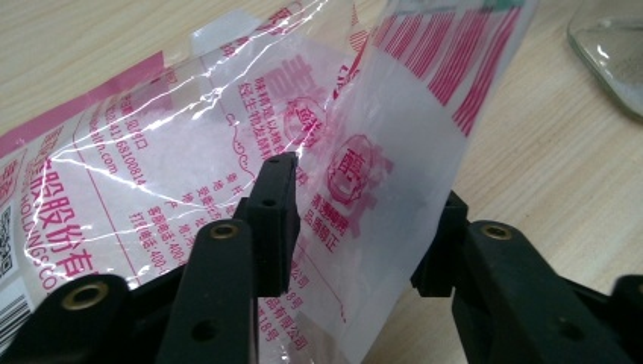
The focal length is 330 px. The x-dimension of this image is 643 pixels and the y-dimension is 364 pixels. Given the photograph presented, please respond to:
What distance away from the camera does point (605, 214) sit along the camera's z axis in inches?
4.73

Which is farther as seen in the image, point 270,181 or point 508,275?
point 270,181

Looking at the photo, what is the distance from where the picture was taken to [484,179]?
13.0cm

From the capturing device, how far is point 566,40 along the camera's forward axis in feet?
0.546

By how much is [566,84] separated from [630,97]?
24 mm

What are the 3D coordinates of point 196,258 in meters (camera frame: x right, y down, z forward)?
(-0.024, 0.014, 0.062)

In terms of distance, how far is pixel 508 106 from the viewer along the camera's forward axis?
14.7 cm

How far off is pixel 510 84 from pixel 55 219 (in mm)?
183

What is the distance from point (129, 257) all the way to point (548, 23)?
219 millimetres

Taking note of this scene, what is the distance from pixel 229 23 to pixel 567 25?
0.183 m

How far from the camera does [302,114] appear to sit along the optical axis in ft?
0.451

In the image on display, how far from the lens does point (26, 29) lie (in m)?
0.201

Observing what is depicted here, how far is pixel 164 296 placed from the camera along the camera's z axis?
0.213 feet

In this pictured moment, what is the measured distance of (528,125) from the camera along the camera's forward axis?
14.2 centimetres

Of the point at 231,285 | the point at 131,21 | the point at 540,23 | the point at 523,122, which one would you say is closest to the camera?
the point at 231,285

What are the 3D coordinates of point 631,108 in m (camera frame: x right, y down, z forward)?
(0.133, -0.032, 0.140)

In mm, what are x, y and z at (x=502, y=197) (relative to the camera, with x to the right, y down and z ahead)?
(70, 6, 126)

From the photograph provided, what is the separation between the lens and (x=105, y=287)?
5.7 cm

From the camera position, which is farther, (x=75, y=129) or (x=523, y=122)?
(x=523, y=122)

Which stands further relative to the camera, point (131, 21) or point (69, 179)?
point (131, 21)

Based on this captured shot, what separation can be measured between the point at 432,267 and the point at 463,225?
13 millimetres

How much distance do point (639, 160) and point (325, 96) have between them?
0.129m

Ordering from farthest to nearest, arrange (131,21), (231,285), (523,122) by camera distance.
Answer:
1. (131,21)
2. (523,122)
3. (231,285)
